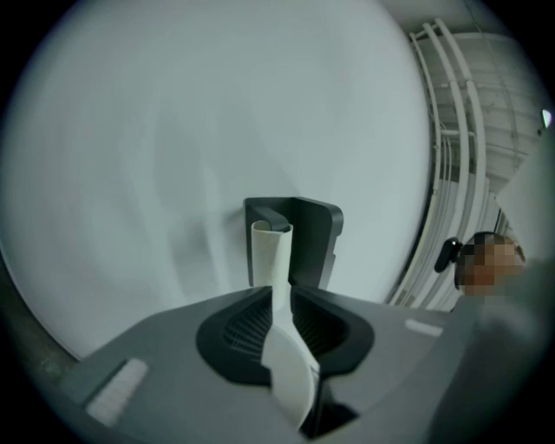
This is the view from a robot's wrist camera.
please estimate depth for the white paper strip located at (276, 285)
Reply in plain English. Close to 0.134 meters.
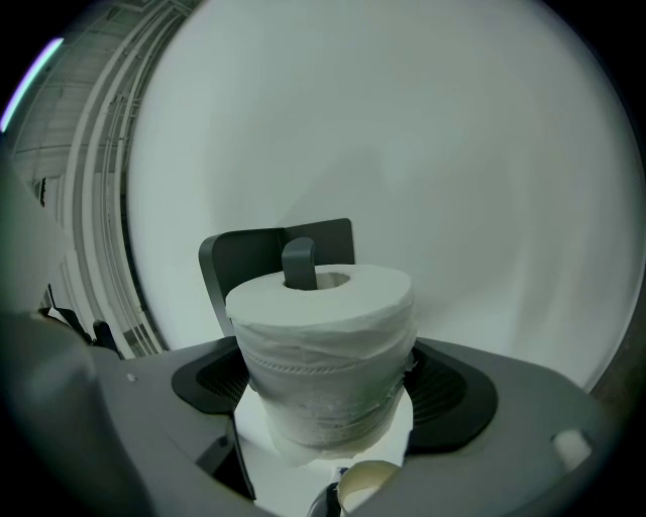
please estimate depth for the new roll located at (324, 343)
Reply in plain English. Close to 0.059 meters.
